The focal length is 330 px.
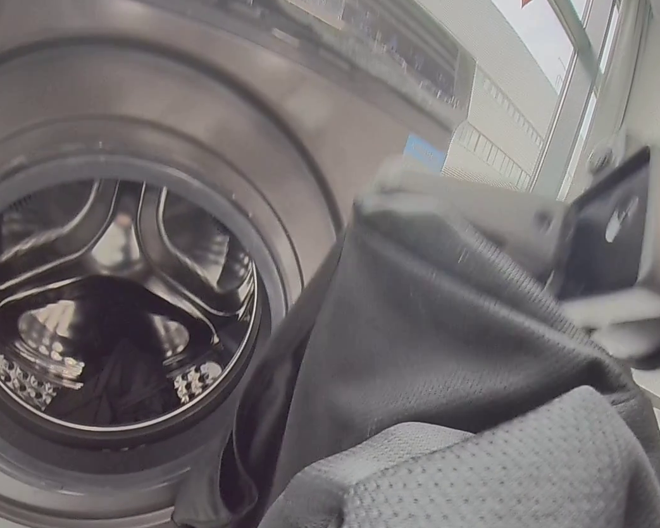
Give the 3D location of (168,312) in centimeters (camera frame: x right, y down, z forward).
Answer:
(-28.4, 7.8, 55.2)

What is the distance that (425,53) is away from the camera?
0.28m

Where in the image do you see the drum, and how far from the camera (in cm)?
[108, 306], 49.0 cm

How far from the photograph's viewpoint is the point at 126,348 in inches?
17.67

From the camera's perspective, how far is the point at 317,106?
0.25m

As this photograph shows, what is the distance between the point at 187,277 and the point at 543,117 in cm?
193.7

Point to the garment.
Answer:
[444, 446]

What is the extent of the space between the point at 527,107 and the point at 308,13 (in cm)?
171.8

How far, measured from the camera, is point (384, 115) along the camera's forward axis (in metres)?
0.29

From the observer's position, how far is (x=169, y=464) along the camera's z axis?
0.30m

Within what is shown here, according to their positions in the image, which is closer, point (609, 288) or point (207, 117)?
point (609, 288)

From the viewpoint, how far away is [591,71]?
153.3cm

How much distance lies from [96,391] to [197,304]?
0.741 ft

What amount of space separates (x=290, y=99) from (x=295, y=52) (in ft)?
0.12

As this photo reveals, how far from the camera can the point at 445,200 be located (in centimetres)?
11.0

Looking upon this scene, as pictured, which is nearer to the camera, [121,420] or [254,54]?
[254,54]

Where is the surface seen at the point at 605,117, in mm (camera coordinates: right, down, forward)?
(1708, -1011, 1566)

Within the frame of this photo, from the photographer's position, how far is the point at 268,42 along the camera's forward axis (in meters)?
0.21

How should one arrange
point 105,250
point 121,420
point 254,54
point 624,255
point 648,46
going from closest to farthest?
point 624,255 → point 254,54 → point 121,420 → point 105,250 → point 648,46
